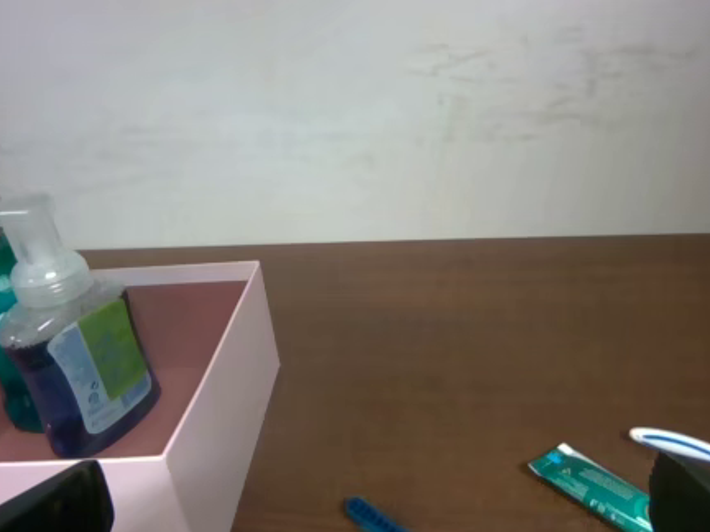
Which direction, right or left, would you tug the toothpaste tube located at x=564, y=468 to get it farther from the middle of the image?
right
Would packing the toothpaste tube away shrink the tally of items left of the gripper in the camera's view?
no
